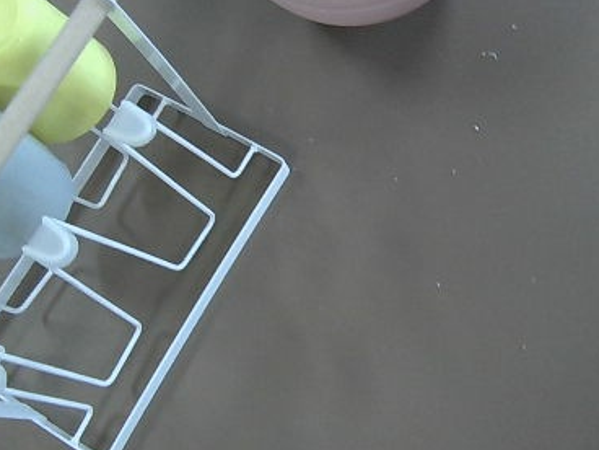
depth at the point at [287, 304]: 50.3cm.
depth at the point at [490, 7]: 53.1cm.
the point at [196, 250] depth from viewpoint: 52.5cm.
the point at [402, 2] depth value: 47.8cm.
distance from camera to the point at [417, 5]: 49.4cm.
